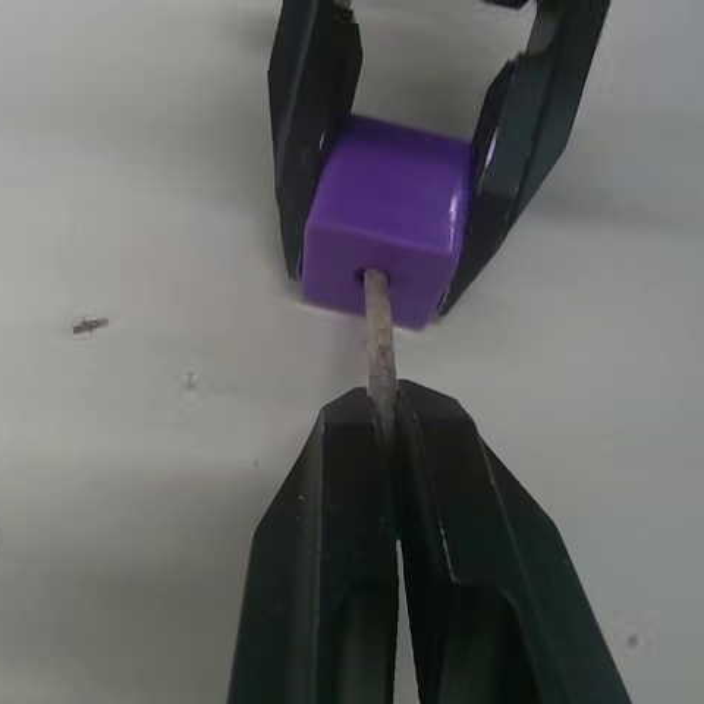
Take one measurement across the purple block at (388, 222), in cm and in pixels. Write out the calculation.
Actual size: about 2.8 cm
Edge pixels: (312, 204), (460, 240)
Apparent size = sqrt((460 - 312)^2 + (240 - 204)^2) = 152 px
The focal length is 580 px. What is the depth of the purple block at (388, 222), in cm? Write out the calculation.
Distance from the camera = focal length * actual size / apparent size = 580 * 2.8 / 152 = 10.7 cm
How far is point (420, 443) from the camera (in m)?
0.073
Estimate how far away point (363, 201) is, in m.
0.108
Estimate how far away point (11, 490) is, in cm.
10.6
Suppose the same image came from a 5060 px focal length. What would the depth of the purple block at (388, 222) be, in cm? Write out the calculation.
Distance from the camera = focal length * actual size / apparent size = 5060 * 2.8 / 152 = 93.2 cm
